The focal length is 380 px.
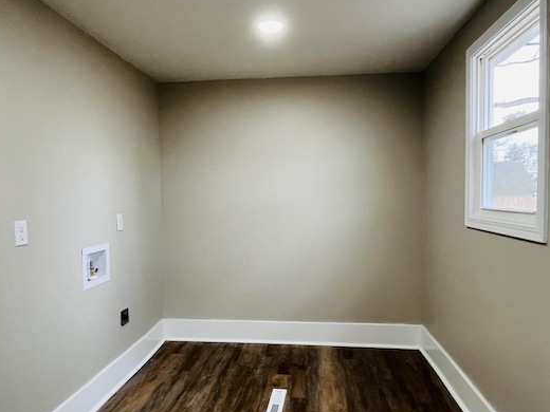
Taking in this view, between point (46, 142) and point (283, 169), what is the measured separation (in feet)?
6.13

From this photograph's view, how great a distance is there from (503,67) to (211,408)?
8.48ft

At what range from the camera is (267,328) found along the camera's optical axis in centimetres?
342

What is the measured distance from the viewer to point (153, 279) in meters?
3.31

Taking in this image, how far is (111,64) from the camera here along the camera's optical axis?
2.65 m

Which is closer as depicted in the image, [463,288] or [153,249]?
[463,288]

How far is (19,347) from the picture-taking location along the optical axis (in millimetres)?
1805

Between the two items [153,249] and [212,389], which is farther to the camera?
[153,249]

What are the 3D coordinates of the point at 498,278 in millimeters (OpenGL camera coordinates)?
(1126, -366, -1891)

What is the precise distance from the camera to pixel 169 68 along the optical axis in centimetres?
305

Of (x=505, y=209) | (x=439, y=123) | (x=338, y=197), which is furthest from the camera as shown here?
(x=338, y=197)

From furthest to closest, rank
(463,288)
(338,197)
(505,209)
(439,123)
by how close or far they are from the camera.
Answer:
(338,197)
(439,123)
(463,288)
(505,209)

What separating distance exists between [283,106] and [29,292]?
7.71ft

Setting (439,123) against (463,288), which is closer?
(463,288)

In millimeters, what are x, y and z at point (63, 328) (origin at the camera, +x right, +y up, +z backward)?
(-1183, -686, -2115)

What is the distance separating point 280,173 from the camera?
3363 mm

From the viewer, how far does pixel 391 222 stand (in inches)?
129

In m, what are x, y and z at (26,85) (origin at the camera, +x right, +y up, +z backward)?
(-1.21, 0.59, -1.88)

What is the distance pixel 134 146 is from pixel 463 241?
245cm

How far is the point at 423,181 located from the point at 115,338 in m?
2.70

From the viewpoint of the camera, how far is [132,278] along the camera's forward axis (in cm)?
292

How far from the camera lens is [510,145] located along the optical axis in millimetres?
1897

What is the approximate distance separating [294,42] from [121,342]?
7.98 feet
